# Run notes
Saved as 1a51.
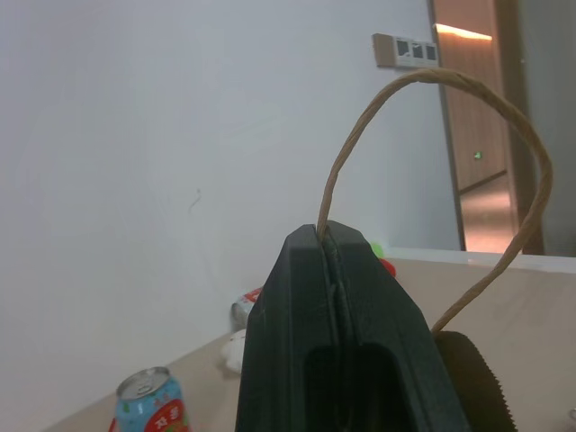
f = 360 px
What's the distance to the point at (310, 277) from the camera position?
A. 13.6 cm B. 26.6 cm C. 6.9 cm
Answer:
C. 6.9 cm
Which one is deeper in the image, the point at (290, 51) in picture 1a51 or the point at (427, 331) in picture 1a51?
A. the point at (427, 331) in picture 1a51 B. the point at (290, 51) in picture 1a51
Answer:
B. the point at (290, 51) in picture 1a51
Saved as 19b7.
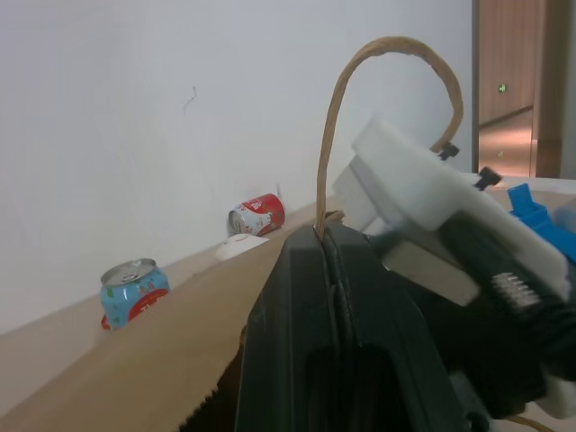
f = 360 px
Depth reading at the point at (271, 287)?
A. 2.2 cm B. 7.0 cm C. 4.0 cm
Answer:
B. 7.0 cm
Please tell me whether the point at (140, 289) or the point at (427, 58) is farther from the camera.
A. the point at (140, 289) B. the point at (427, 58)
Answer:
A. the point at (140, 289)
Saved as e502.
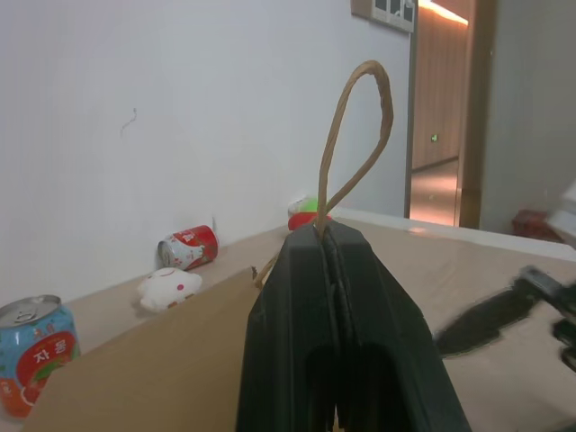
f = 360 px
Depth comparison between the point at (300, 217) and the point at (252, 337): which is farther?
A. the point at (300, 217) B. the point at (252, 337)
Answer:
A. the point at (300, 217)
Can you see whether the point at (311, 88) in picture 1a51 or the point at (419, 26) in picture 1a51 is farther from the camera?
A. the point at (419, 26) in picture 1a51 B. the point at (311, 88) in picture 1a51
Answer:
A. the point at (419, 26) in picture 1a51
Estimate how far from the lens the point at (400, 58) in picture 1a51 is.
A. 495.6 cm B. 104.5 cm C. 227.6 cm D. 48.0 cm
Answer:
B. 104.5 cm
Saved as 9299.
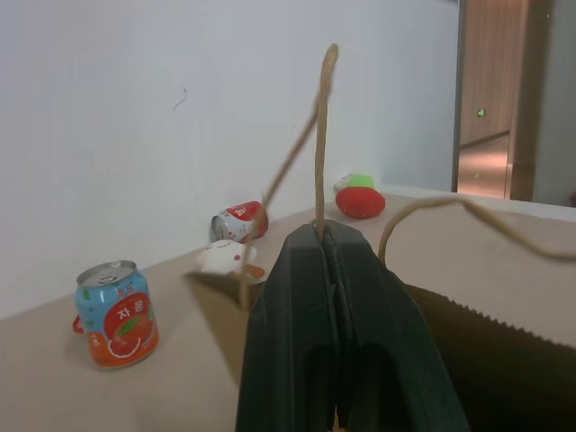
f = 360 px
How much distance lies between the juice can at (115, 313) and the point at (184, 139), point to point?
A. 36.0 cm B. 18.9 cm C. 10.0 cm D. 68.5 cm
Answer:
A. 36.0 cm
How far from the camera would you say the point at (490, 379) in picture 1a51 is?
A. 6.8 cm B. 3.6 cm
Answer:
A. 6.8 cm
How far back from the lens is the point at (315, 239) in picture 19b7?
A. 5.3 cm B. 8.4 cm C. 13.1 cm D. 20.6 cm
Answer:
B. 8.4 cm
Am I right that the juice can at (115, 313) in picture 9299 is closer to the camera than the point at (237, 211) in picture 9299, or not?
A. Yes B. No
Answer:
A. Yes
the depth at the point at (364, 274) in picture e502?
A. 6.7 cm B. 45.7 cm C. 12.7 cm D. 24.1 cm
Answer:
A. 6.7 cm
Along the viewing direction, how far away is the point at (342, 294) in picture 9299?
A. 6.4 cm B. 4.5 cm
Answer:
A. 6.4 cm
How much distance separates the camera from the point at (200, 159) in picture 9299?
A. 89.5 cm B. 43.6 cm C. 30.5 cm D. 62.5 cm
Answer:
D. 62.5 cm
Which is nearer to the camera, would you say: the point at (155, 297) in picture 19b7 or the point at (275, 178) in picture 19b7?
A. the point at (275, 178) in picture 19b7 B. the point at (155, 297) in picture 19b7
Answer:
B. the point at (155, 297) in picture 19b7
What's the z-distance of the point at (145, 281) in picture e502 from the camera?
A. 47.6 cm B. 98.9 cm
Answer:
A. 47.6 cm
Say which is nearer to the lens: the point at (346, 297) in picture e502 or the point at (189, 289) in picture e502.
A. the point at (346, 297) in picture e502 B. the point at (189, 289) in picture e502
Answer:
A. the point at (346, 297) in picture e502
